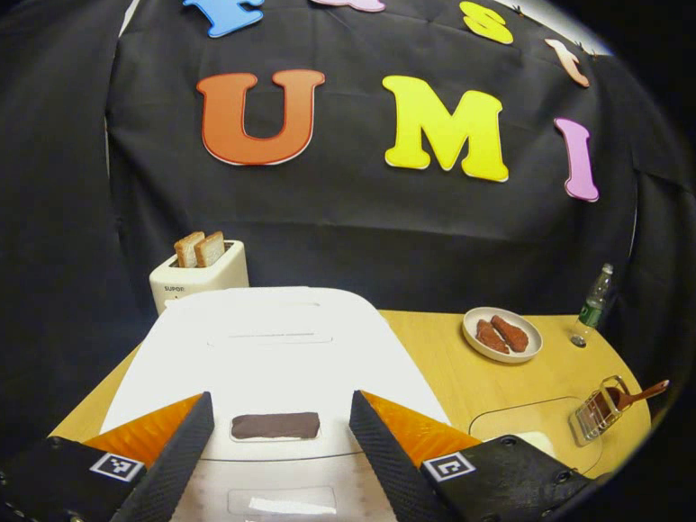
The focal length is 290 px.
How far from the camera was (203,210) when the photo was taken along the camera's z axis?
636mm

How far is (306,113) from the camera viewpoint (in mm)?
598

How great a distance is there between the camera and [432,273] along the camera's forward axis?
74.9 cm

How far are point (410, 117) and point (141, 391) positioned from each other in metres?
0.767

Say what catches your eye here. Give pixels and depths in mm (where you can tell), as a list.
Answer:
- white rice cooker (266, 344)
- bottle (595, 303)
- wire chopstick holder (595, 411)
- toaster (197, 276): 384 mm

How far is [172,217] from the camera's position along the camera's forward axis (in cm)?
61.8

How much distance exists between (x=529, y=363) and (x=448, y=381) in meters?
0.216

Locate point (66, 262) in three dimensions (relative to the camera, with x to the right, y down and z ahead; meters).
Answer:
(-0.653, -0.010, 0.430)

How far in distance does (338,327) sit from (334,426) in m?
0.123

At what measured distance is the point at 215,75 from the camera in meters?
0.519

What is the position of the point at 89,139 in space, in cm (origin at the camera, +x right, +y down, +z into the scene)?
(-60.5, -36.4, 42.5)

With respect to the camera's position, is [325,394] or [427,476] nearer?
[427,476]

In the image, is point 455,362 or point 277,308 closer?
point 277,308

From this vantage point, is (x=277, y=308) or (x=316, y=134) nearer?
(x=277, y=308)

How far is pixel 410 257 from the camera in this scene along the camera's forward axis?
2.406ft

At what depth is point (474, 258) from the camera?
73.9cm

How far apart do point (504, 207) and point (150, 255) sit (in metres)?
0.975

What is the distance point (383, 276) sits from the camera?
29.41 inches
